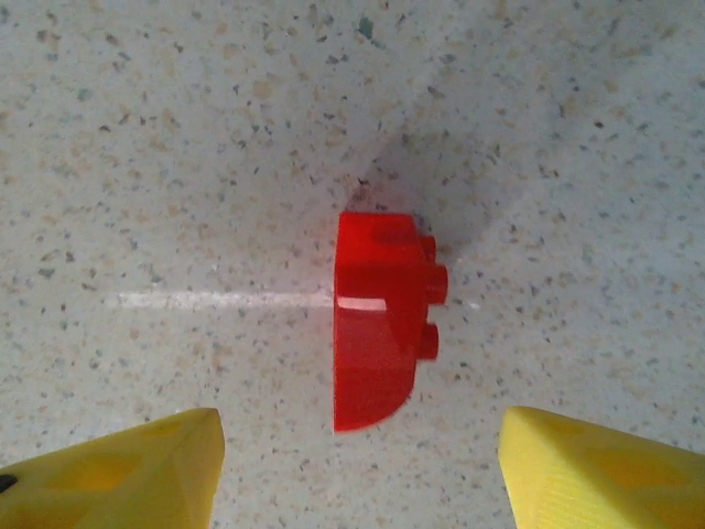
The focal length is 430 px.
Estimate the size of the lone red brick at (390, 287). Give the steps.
True span ≈ 5.0 cm
Edges: (390, 416), (391, 213)
Span in the image = √((391 − 390)² + (416 − 213)²) = 203 px
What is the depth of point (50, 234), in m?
0.118
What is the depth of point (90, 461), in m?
0.070
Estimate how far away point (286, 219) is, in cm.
11.5
